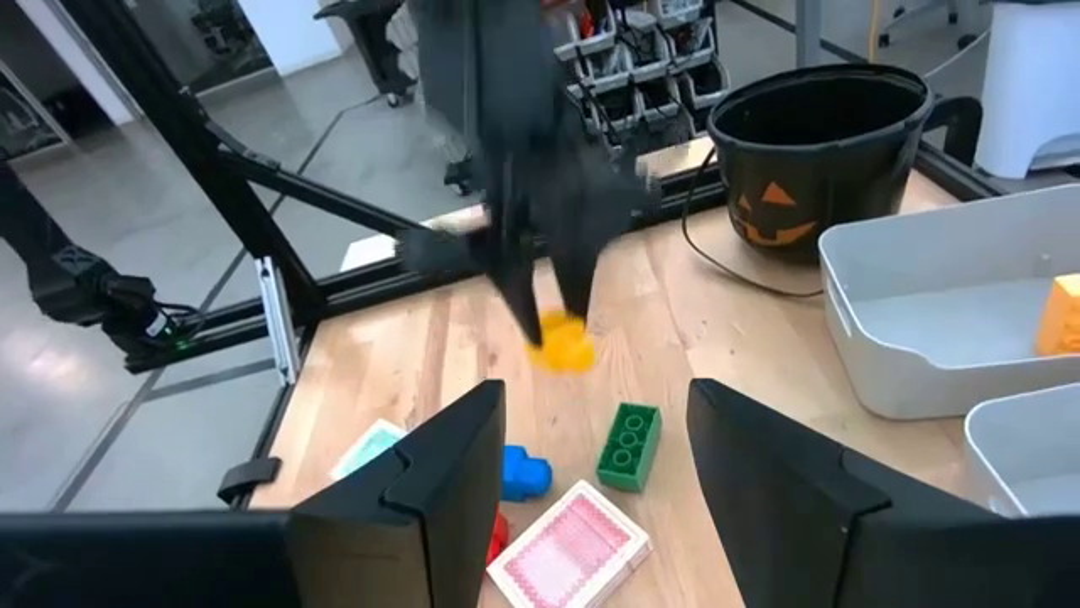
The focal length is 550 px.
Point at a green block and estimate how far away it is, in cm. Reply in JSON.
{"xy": [625, 465], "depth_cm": 39.0}
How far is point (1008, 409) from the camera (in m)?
0.29
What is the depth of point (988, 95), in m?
1.70
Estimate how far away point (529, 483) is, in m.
0.40
